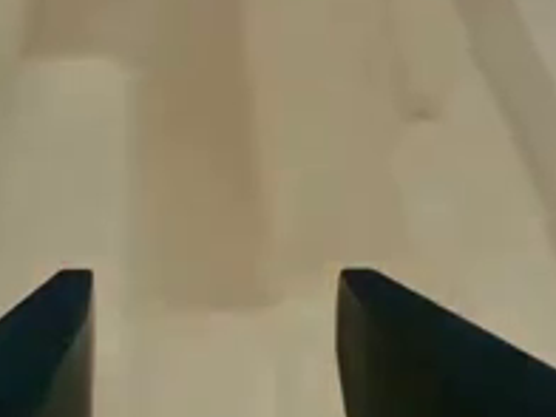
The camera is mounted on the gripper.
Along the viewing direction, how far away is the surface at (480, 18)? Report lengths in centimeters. 40.5 cm
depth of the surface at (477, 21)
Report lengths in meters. 0.403 m
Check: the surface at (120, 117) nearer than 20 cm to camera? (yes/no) no
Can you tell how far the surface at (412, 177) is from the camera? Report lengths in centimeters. 34.0 cm
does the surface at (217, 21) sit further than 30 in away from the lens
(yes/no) no
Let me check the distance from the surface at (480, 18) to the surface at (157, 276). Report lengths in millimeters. 192 mm
